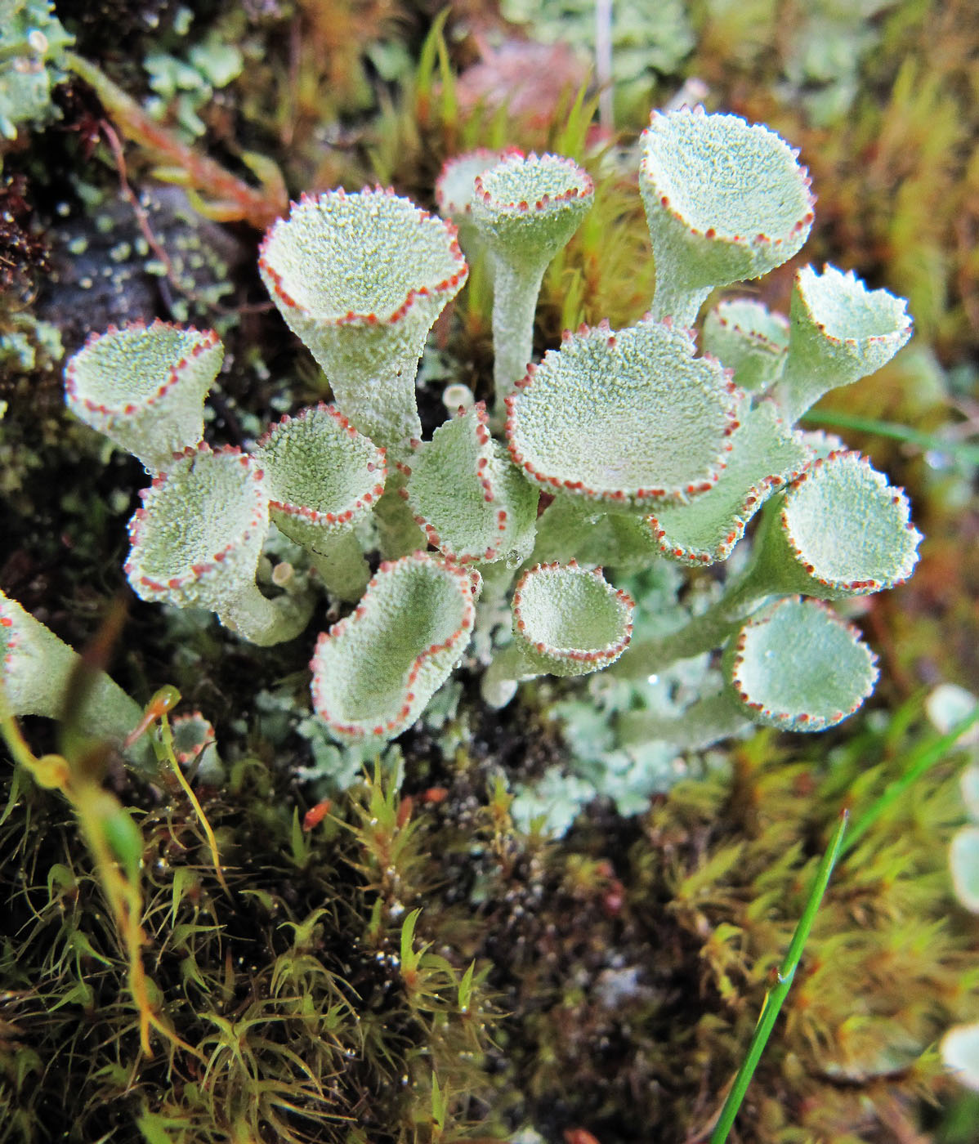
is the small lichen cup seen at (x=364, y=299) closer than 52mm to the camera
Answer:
Yes.
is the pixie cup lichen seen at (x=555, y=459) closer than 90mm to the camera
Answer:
Yes.
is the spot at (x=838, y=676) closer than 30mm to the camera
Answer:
No.
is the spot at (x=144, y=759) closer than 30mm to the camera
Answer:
No.
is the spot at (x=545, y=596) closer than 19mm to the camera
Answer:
No.
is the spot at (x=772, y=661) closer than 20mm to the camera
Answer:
No.
